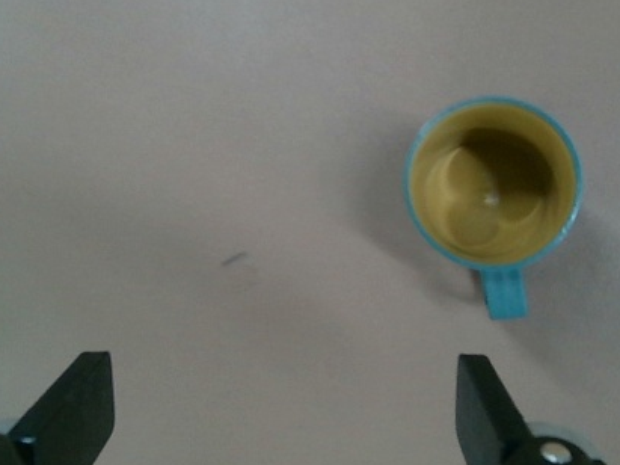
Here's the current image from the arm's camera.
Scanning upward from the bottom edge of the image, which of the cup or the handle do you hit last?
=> the cup
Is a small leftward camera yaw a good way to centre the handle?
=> no
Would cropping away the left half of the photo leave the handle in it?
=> yes
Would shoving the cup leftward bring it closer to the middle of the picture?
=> yes
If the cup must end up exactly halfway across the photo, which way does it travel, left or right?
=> left
